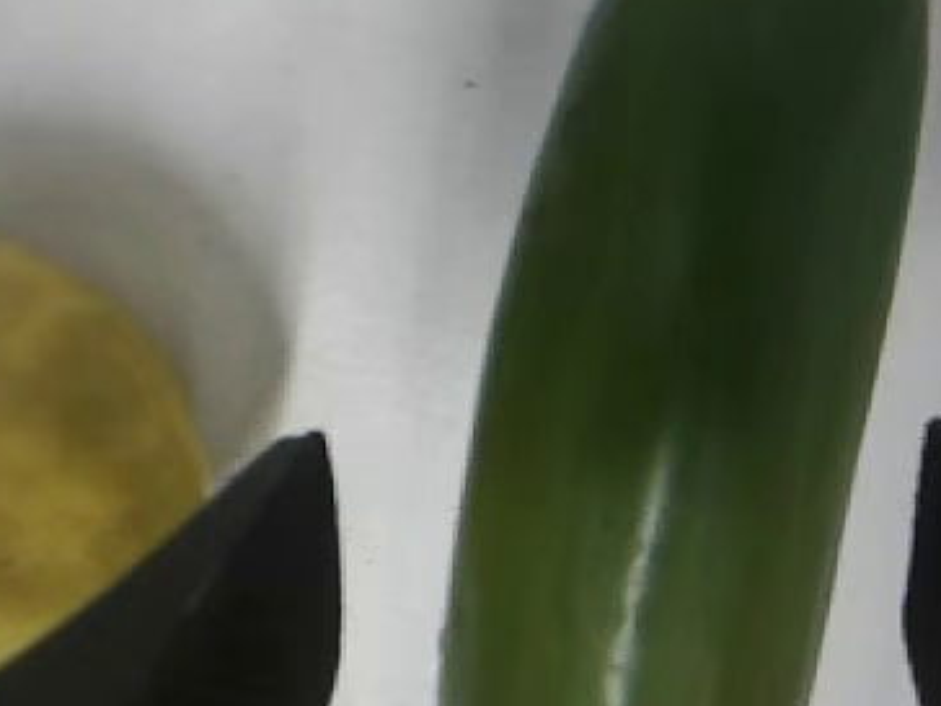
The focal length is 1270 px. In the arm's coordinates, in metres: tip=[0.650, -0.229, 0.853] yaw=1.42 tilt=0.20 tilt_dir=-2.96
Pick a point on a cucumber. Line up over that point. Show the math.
Cucumber: pixel (691, 378)
Going straight down, the gripper lands at: (628, 458)
Gap right in the image ~ 0.007 m
Gap up in the image ~ 0.008 m
Image right, in the arm's axes = (cos(yaw), sin(yaw)) = (cos(1.42), sin(1.42)) = (0.150, 0.989)
Image up, in the arm's axes = (-sin(yaw), cos(yaw)) = (-0.989, 0.150)
Move = gap right * image right + gap up * image up = 0.007 * (0.150, 0.989) + 0.008 * (-0.989, 0.150) = (-0.007, 0.008) m
Goal = tip + move = (0.650, -0.229) + (-0.007, 0.008) = (0.643, -0.221) m
Distance to move = sqrt((-0.007)**2 + 0.008**2) = 0.011 m
Lined up before moving (within 0.02 m)? 0.011 < 0.02, so yes
